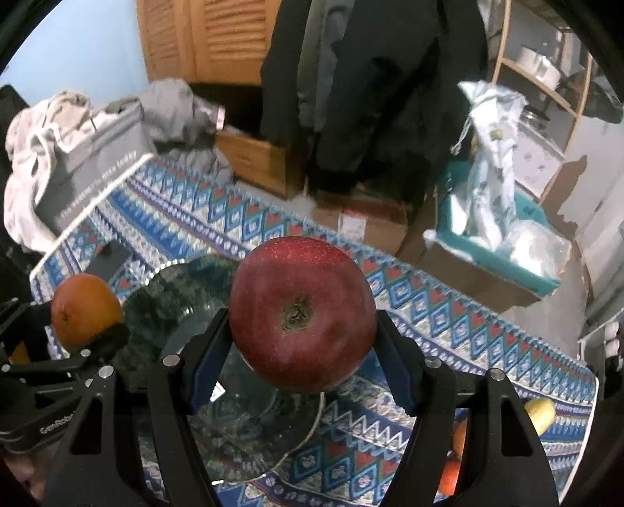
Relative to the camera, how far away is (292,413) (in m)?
0.197

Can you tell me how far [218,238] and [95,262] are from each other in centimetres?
23.2

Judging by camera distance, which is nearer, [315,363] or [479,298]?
[315,363]

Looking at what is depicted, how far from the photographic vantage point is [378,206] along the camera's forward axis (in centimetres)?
69.0

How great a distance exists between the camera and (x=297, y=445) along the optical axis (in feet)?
0.565

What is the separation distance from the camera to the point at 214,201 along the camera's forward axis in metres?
0.357

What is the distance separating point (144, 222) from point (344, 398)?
15.51 inches

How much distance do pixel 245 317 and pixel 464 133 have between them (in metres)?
0.448

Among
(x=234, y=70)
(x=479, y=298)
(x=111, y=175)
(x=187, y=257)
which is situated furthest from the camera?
(x=234, y=70)

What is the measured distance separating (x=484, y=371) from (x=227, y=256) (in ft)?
1.246

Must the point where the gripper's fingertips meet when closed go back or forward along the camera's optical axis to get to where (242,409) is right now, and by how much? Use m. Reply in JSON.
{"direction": "forward", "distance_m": 0.075}

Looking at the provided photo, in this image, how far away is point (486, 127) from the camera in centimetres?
28.3

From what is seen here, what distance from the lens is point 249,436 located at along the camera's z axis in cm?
18.6

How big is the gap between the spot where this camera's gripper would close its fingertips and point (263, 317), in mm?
46

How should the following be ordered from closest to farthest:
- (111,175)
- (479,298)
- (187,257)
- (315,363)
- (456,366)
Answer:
(315,363) → (456,366) → (187,257) → (111,175) → (479,298)

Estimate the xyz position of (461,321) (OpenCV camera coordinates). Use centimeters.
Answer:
(20.1, 8.7, 24.5)

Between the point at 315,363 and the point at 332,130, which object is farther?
the point at 332,130

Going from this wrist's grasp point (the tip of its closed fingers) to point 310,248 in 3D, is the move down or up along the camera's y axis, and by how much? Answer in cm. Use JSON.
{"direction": "up", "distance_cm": 3.8}

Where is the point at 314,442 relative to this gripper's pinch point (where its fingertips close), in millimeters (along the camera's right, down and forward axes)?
(11, 136, 38)

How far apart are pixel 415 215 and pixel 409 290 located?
0.423 m

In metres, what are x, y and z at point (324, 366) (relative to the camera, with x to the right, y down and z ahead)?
(0.008, 0.043, 0.083)

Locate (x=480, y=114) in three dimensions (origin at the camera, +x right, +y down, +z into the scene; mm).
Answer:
(306, -237, 275)

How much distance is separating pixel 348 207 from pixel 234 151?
47.1 cm

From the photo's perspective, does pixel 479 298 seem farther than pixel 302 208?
No

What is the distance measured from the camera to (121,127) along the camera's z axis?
14.15 inches

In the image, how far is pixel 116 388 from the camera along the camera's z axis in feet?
0.167

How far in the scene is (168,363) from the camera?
0.222 feet
